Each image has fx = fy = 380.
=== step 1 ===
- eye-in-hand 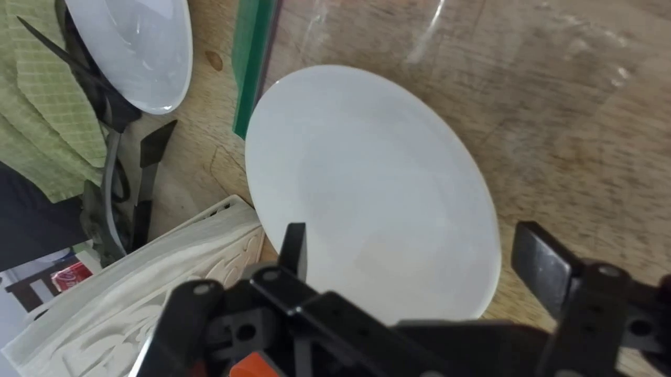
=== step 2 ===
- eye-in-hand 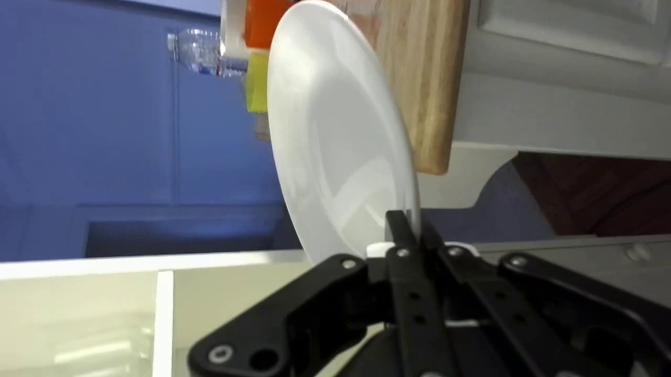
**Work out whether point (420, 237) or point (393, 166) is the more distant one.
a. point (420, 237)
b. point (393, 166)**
b.

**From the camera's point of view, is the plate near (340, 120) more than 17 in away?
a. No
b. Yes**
a.

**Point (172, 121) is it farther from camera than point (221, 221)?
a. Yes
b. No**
b.

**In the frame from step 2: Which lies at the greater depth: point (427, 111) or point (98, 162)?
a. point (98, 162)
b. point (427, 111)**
a.

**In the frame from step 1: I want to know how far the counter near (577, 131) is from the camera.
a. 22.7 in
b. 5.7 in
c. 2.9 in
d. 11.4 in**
b.

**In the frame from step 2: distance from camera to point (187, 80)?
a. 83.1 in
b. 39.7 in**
a.

